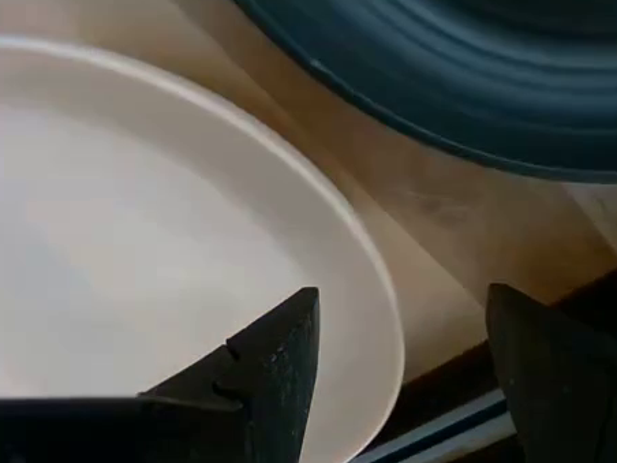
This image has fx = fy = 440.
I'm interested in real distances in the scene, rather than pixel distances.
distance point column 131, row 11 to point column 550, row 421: 0.13 metres
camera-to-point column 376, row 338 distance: 0.14 metres
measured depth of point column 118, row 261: 0.15 metres
